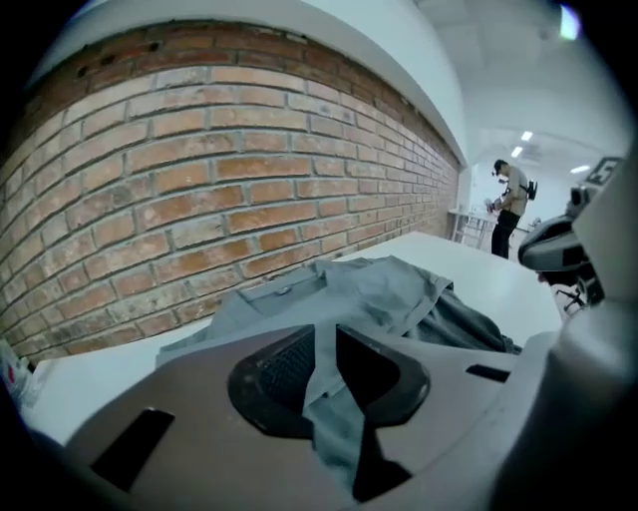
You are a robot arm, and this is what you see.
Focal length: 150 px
Input: What is the distance between the surface at 258,174 and the surface at 442,262, measured point to point?
Output: Best guess: 544 mm.
Input: The surface at 330,277 — depth?
Output: Approximately 294 mm.
Input: What is the distance between the camera and the surface at 326,319?
Output: It's roughly 205 mm from the lens.
Input: Determine whether the surface at 273,129 is positioned at a distance of less than 600 mm from the camera. Return a boolean.
Output: true
Input: Can you see whether the surface at 282,135 or the surface at 442,262 is farther from the camera?
Output: The surface at 442,262, I'd say.
